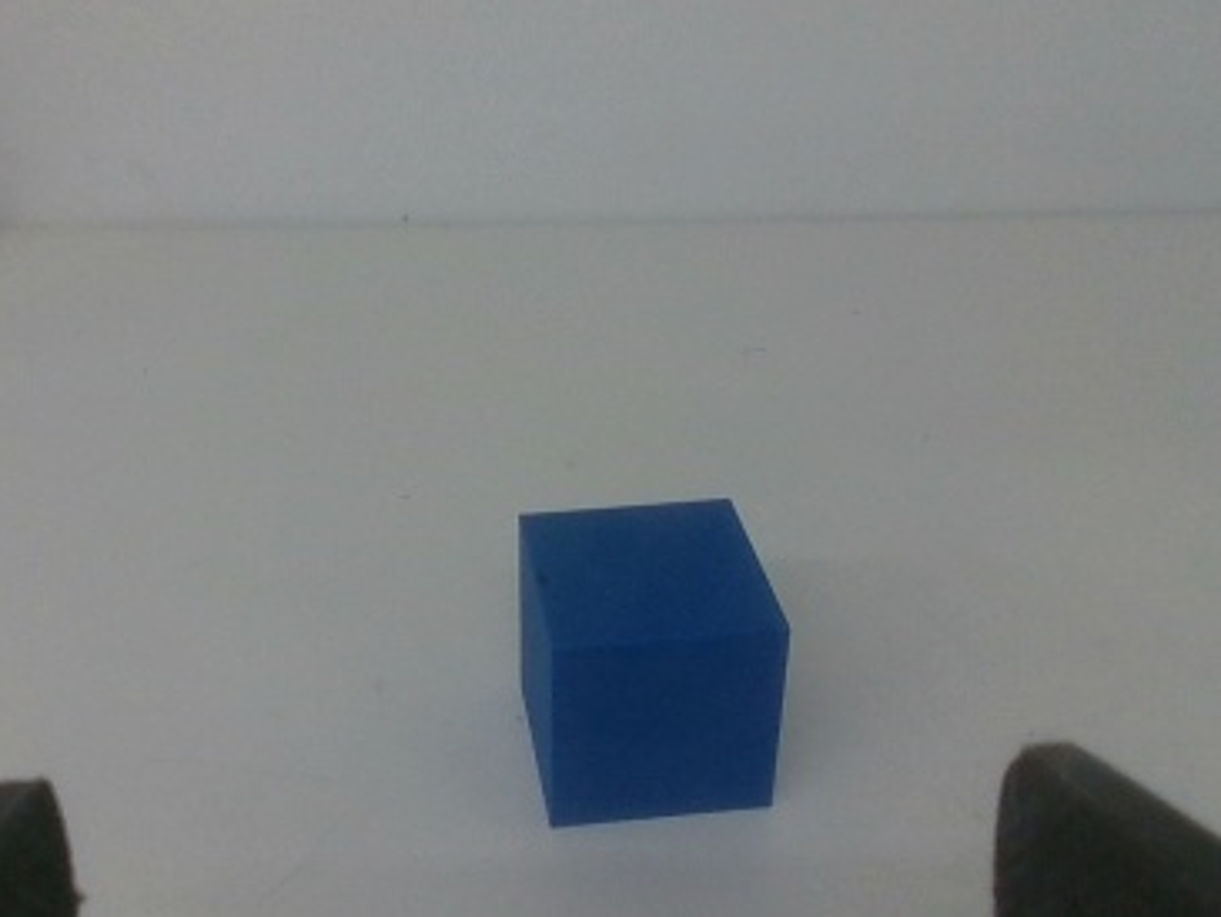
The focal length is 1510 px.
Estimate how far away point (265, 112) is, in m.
0.617
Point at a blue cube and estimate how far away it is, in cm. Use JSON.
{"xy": [650, 610], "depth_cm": 31.7}
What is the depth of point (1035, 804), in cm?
10.9
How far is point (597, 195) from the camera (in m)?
0.633
